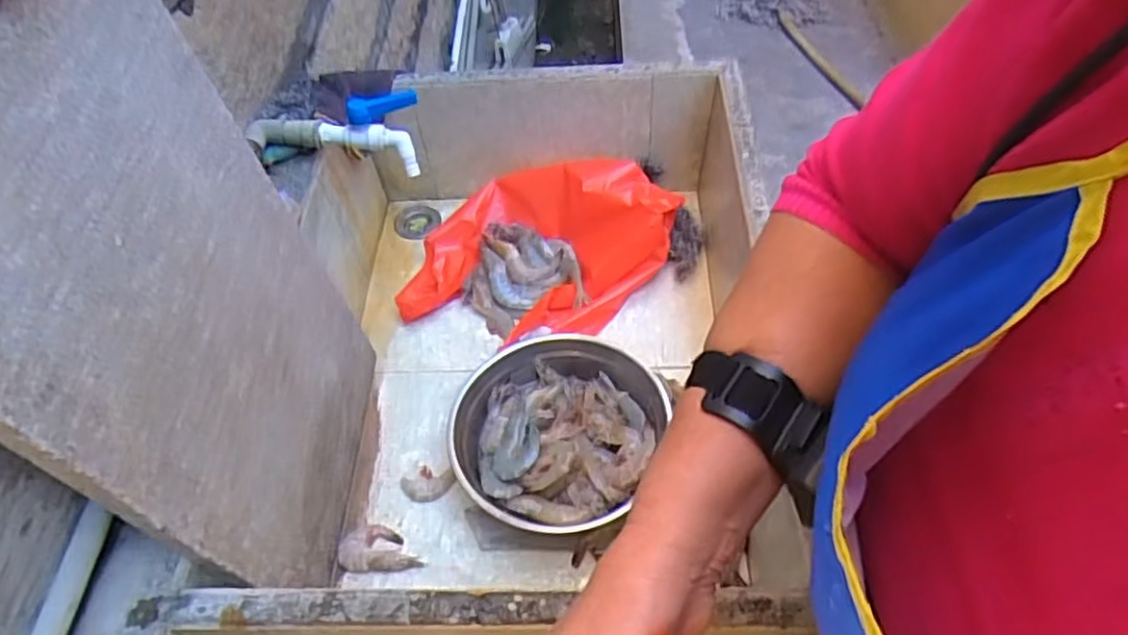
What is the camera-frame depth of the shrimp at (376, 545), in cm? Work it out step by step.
Edge pixels: (338, 564), (424, 561)
Physical span parallel to the image plane ≈ 8.7 cm
Span in pixels = √((424 - 338)² + (564 - 561)²) = 86 px
Focal length ≈ 730 px
Depth = focal length × physical span / span in pixels = 730 × 8.7 / 86 = 73.8 cm
